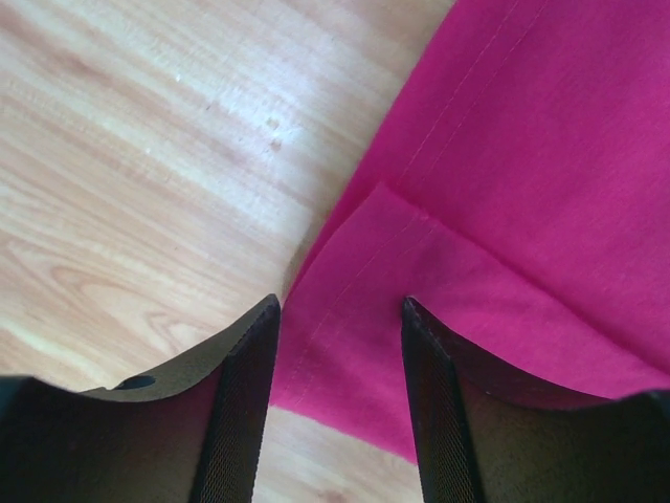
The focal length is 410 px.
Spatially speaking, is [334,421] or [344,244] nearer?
[344,244]

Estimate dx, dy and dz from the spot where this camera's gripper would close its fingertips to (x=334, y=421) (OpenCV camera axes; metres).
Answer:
(-0.002, 0.051, 0.025)

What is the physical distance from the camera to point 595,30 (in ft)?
0.353

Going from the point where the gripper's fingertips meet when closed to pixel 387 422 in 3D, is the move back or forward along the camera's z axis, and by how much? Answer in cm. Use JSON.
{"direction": "forward", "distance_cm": 2.4}

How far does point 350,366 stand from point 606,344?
0.095 metres

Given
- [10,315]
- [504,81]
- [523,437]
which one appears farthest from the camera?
[10,315]

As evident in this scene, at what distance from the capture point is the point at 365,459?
194mm

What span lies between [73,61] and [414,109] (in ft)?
0.353

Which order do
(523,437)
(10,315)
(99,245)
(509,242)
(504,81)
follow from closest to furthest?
1. (523,437)
2. (504,81)
3. (509,242)
4. (99,245)
5. (10,315)

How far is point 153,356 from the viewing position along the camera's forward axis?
0.180 metres

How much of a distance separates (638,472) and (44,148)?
0.177 m

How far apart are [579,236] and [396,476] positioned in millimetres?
140

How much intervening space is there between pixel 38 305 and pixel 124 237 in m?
0.060

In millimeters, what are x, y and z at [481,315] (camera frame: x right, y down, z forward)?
(51, 22, 149)

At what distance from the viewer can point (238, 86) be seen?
4.92 inches

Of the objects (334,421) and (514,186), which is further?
(334,421)

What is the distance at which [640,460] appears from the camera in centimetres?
3.6

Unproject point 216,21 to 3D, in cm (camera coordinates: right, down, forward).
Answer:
(-3.7, -6.8, 11.8)

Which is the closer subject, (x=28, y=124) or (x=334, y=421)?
(x=28, y=124)

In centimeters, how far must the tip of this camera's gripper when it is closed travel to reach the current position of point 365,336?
1.7

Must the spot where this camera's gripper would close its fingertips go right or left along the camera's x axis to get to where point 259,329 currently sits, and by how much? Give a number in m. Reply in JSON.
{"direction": "left", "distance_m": 0.022}

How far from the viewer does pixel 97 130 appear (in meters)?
0.136

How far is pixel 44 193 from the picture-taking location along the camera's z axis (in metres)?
0.149

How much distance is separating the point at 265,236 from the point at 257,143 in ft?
0.108

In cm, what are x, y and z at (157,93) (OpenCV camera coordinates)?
(-5.9, -5.1, 12.9)

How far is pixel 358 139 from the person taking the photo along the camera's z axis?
0.128 meters

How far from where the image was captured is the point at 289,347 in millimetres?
160
